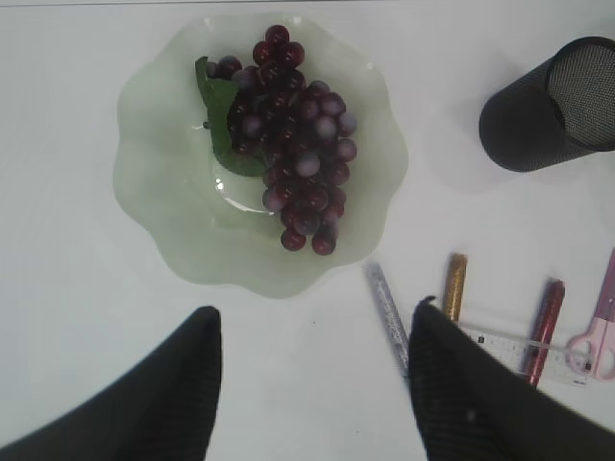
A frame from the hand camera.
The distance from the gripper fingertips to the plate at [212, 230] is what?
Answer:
0.277 metres.
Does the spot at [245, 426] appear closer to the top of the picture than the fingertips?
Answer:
No.
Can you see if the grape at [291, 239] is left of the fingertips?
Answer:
Yes.
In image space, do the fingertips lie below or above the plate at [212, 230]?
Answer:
Below.
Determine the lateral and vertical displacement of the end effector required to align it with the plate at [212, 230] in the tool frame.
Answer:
Left 0.081 metres / down 0.077 metres.
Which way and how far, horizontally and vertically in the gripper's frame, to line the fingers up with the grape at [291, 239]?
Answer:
Left 0.015 metres / down 0.065 metres.
